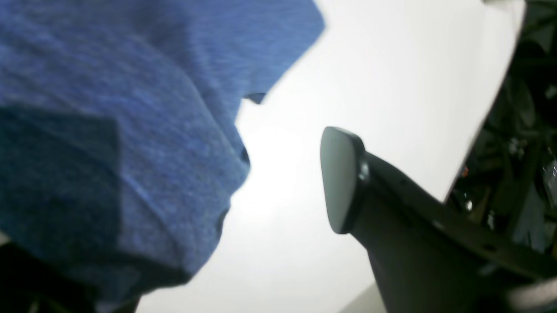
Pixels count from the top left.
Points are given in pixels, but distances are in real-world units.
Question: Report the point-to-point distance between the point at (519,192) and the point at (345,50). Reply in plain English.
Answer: In the real scene, the point at (519,192) and the point at (345,50) are separated by 41.3 cm, point to point.

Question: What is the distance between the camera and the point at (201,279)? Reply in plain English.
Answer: Relative to the camera, the point at (201,279) sits at a depth of 20.7 cm.

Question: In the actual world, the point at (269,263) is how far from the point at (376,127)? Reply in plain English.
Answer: The actual distance between the point at (269,263) and the point at (376,127) is close to 20.1 cm.

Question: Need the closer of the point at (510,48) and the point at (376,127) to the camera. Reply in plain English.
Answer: Between the point at (510,48) and the point at (376,127), the one more in the foreground is the point at (376,127).

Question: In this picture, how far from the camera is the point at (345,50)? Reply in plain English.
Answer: Judging by eye, the point at (345,50) is 26.5 cm from the camera.

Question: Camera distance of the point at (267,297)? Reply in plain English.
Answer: The z-distance from the camera to the point at (267,297) is 24.9 cm.

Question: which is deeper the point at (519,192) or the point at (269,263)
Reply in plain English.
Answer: Depth comparison of the point at (519,192) and the point at (269,263): the farther is the point at (519,192).

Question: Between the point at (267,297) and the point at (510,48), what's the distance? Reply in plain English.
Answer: Straight-line distance, the point at (267,297) to the point at (510,48): 69.7 cm.

